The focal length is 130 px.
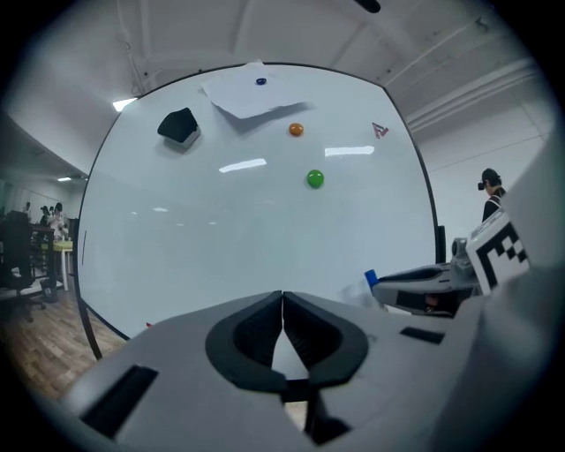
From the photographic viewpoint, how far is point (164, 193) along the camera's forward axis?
217mm

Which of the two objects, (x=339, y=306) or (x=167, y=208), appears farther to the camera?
(x=167, y=208)

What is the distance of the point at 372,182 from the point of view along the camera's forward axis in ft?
0.78

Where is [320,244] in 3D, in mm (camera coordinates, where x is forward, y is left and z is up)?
(215, -64, -32)

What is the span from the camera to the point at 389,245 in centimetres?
22.1

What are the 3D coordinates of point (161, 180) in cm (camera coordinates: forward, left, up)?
(22.1, 26.1, 9.8)

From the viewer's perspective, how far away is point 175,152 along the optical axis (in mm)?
230

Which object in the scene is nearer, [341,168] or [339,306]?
[339,306]

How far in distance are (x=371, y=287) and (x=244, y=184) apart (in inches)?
10.23

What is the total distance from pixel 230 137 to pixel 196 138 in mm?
82

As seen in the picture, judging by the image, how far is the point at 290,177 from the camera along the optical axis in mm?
230

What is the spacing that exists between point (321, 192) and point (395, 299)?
196mm

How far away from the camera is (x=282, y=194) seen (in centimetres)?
22.5

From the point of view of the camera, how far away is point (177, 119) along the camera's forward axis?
20.0cm

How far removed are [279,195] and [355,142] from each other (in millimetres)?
218

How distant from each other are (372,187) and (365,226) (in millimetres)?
85

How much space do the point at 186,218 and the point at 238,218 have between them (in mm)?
101

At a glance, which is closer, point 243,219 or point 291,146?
point 243,219

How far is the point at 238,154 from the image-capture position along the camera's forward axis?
23.2 cm

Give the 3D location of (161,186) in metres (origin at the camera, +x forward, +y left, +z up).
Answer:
(0.219, 0.256, 0.083)

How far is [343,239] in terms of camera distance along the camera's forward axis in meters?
0.22
